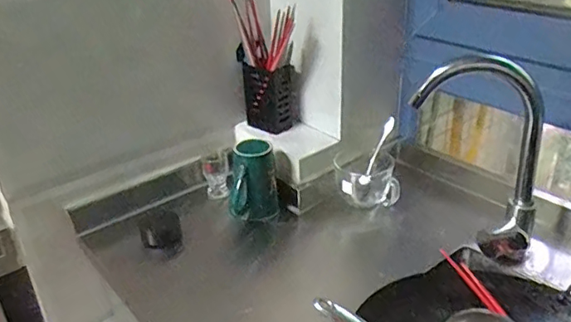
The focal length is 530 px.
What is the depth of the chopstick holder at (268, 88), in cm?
101.8
